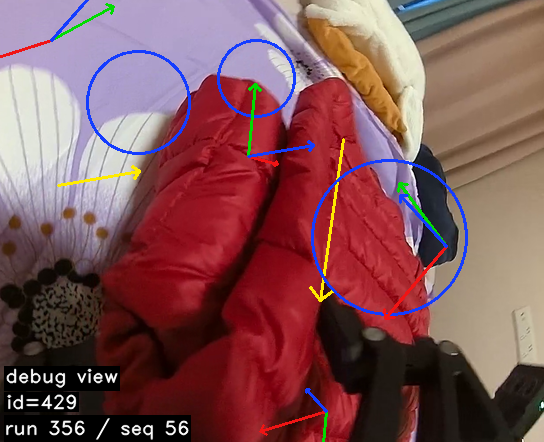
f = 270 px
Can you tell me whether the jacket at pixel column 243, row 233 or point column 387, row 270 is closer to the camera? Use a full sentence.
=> Weighing the jacket at pixel column 243, row 233 against point column 387, row 270 for camera distance, the nearer is the jacket at pixel column 243, row 233.
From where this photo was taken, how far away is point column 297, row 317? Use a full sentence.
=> The camera is separated from point column 297, row 317 by 8.0 cm.
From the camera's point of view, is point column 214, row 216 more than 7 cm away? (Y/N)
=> Y.
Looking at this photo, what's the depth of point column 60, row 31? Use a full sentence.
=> Point column 60, row 31 sits 8.6 cm from the camera.
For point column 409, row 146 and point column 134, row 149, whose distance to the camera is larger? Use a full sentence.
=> When point column 409, row 146 and point column 134, row 149 are compared by camera distance, the farther is point column 409, row 146.
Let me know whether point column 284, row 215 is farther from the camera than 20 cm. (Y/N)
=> N.
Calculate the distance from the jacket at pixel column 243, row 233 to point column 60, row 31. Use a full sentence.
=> As the crow flies, the jacket at pixel column 243, row 233 to point column 60, row 31 is 15.1 cm.
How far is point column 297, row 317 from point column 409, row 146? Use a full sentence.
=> The Euclidean distance from point column 297, row 317 to point column 409, row 146 measures 54.1 cm.
